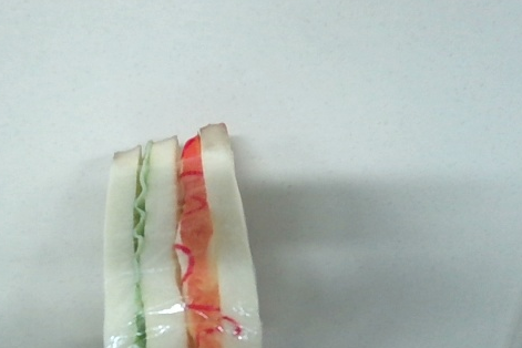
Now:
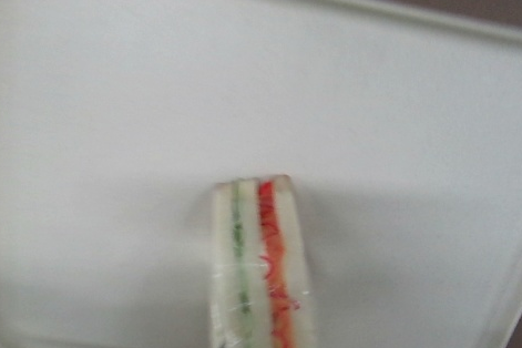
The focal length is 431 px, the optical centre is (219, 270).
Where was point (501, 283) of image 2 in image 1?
out of view
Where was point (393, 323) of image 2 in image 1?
[402, 296]
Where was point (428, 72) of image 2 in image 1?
out of view
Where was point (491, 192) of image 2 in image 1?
[520, 84]
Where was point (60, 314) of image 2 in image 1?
out of view
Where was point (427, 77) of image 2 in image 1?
out of view
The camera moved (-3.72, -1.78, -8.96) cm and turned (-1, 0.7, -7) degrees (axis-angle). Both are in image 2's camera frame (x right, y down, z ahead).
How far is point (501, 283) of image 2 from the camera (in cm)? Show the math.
Same point in image 1: out of view, so can't triangulate
Estimated depth ~ 30.7 cm
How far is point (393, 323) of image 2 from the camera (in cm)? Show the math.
Same point in image 1: (402, 296)
Lens distortion: small
Corrected for the turn = (402, 296) rotated by (1, -0.7, 7) degrees = (392, 310)
Disparity in y = 310 - 323 = -13 px
Pixels from centre = 310 - 270 = 40 px
Depth = (focal length * move down - pixels from centre * move ahead) / disparity = (431 * (-1.78) - 40 * (-8.96)) / (-13) = (-767.18 - (-358.4)) / (-13) = -408.78 / (-13) = 31.4 cm
